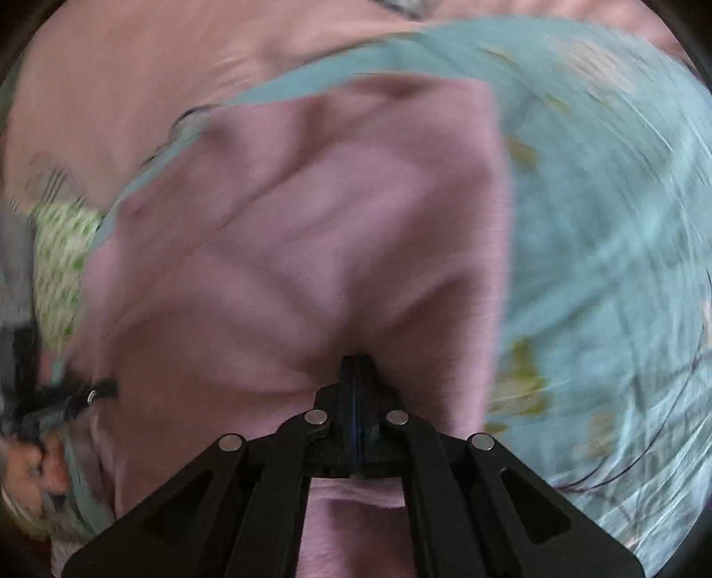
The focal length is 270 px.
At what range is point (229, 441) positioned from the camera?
0.07m

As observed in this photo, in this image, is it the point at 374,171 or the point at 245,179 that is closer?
the point at 374,171

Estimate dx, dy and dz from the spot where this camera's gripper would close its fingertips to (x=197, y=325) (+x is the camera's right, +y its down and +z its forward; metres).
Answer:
(-0.085, -0.020, 0.001)

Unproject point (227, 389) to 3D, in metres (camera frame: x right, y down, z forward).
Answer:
(-0.061, 0.046, 0.118)

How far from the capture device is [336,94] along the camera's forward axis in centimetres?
11.5

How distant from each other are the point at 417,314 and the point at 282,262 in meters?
0.06

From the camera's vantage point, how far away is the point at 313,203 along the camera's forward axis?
0.356ft

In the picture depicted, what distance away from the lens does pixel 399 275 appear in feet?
0.30

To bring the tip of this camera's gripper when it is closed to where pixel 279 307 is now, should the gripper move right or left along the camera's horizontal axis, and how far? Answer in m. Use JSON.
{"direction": "left", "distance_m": 0.032}

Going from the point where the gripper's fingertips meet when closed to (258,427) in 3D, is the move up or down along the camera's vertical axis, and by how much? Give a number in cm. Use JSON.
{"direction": "down", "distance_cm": 2.4}

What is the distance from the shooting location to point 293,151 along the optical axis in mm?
126

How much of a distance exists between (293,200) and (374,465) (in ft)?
0.34

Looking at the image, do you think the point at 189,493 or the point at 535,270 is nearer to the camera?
the point at 189,493

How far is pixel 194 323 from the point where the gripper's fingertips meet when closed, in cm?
9.0

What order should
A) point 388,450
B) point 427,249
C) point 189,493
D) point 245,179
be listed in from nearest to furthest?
point 189,493
point 388,450
point 427,249
point 245,179

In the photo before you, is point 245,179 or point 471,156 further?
point 245,179

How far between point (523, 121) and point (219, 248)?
160 mm

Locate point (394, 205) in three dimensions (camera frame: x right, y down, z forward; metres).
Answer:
(0.015, -0.033, 0.097)

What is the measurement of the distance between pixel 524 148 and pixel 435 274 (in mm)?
69

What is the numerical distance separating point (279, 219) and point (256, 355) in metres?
0.06

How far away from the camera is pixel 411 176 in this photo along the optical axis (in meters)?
0.10

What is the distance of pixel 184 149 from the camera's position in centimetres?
18.8

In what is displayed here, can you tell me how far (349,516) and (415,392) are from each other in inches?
2.93

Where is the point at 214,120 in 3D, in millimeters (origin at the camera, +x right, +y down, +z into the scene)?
(-98, -123, 147)

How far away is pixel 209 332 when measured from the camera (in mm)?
126

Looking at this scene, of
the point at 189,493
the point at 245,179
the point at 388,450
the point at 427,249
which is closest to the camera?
the point at 189,493

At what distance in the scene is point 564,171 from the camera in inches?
2.98
